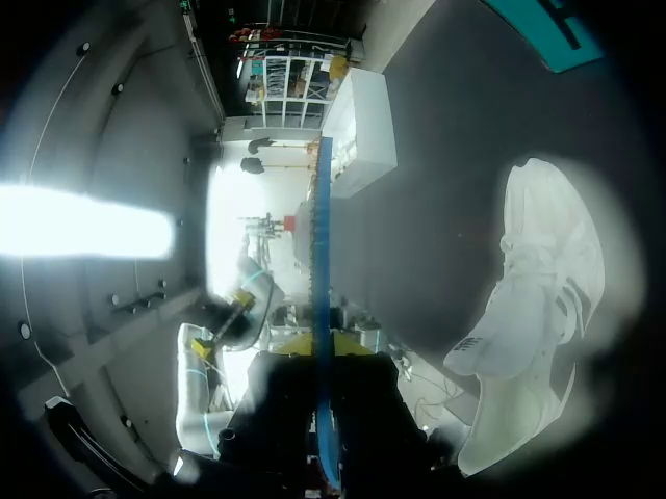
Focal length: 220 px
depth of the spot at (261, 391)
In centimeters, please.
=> roughly 6.1 cm
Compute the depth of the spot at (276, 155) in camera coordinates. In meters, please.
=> roughly 4.624 m
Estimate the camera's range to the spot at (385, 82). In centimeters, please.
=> roughly 43.6 cm
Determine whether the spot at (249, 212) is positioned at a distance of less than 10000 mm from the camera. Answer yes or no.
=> yes
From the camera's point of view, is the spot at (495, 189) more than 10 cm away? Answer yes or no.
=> yes
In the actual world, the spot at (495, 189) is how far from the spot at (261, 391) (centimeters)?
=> roughly 30.1 cm
